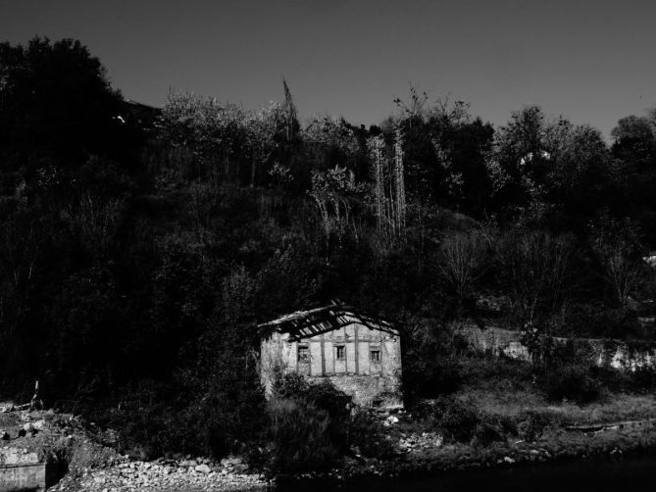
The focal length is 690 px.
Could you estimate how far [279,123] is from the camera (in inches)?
2436

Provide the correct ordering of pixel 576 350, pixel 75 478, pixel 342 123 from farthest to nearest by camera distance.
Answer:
1. pixel 342 123
2. pixel 576 350
3. pixel 75 478

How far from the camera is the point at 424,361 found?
102 feet

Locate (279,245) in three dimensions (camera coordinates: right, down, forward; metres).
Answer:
(-2.75, -0.03, 39.41)

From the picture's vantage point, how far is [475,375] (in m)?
32.5

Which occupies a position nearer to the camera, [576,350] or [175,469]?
[175,469]

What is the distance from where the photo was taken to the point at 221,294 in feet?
108

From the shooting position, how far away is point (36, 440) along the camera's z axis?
2280 centimetres

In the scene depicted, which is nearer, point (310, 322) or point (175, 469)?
point (175, 469)

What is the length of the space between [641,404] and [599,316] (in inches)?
322

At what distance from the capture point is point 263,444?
23.9 metres

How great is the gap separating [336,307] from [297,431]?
660 centimetres

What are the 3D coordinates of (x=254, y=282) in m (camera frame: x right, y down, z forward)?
(-3.53, 1.76, 33.09)

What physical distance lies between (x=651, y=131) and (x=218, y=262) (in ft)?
174

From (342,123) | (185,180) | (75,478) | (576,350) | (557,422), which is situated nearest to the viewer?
(75,478)

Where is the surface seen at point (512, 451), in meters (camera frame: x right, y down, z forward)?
(6.59, 7.35, 24.66)

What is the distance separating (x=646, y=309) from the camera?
4009 cm

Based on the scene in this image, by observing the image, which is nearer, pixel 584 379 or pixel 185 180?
pixel 584 379

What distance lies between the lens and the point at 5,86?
4809 cm

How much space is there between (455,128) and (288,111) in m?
15.2

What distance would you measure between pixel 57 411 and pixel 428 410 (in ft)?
47.0

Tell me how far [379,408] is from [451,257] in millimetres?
14219

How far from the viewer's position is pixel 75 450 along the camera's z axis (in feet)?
75.4
